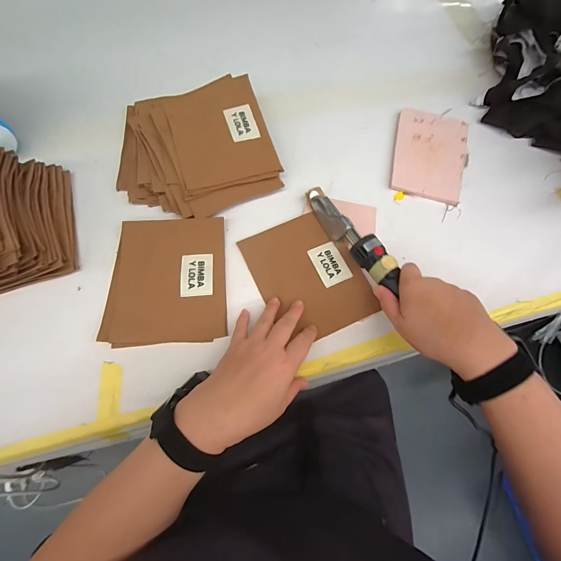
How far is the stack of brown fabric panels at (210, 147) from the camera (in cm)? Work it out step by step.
Opposite edges: (118, 169), (283, 169)
Real size ≈ 24.7 cm
Size in pixels = 283 − 118 = 165 px
Focal length ≈ 310 px
Depth = focal length × real size ÷ size in pixels = 310 × 24.7 ÷ 165 = 46.4 cm
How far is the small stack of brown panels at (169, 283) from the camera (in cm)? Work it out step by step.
Opposite edges: (97, 333), (227, 333)
Real size ≈ 16.9 cm
Size in pixels = 227 − 97 = 130 px
Depth = focal length × real size ÷ size in pixels = 310 × 16.9 ÷ 130 = 40.3 cm
